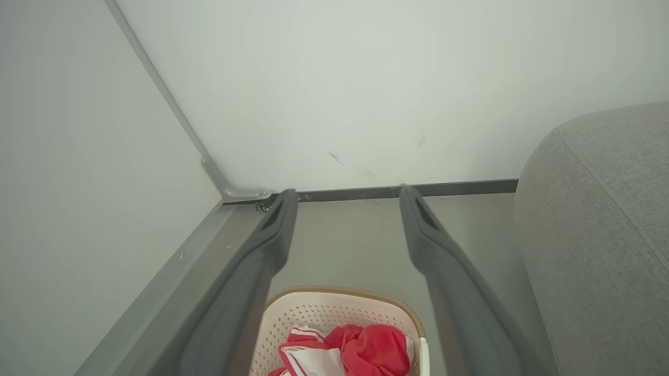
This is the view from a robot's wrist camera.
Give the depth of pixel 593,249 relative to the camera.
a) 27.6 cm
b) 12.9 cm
a
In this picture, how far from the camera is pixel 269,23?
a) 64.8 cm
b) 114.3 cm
a
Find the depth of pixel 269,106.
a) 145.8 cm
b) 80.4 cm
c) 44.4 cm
b
